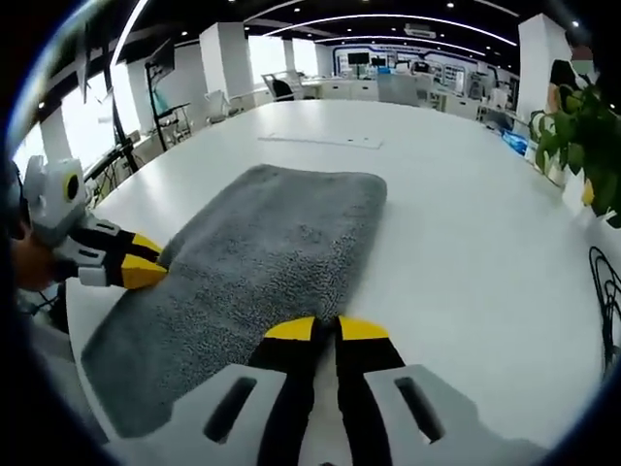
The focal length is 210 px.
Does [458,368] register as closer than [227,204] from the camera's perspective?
Yes

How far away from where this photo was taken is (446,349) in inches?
3.98

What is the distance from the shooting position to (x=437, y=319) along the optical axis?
0.119 meters

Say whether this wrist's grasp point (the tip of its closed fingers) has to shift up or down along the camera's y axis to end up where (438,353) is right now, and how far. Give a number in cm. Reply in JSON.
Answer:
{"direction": "down", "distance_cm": 2.9}

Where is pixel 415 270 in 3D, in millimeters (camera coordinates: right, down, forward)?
(78, 35, 153)

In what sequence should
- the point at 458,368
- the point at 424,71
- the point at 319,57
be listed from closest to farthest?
the point at 458,368
the point at 424,71
the point at 319,57

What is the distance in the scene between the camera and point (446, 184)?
9.53 inches

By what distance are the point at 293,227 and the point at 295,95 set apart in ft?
8.769

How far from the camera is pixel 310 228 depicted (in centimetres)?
17.1

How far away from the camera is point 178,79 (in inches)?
108.80

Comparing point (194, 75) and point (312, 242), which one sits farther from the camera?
point (194, 75)

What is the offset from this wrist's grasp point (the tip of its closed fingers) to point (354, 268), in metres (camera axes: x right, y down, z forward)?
(0.014, -0.025, 0.019)

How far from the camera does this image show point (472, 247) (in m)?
0.161

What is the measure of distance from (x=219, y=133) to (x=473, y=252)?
737 mm

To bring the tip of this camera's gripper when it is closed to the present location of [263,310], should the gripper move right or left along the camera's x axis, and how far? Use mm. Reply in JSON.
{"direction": "left", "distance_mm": 48}

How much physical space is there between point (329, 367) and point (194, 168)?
0.435m

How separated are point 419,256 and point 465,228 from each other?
7.5cm

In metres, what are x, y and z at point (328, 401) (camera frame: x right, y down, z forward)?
(0.005, 0.103, 0.089)

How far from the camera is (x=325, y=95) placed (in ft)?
7.928

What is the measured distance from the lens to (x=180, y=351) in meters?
0.097

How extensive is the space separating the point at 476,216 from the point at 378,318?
0.177 m

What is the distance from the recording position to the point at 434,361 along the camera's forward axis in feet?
0.320

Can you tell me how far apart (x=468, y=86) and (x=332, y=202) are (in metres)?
3.411

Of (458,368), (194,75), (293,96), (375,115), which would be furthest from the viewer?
(194,75)

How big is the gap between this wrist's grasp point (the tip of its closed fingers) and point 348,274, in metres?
0.027

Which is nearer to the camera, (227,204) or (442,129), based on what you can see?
(227,204)

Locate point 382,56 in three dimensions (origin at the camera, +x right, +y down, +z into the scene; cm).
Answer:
(175.1, -477.3, 405.7)
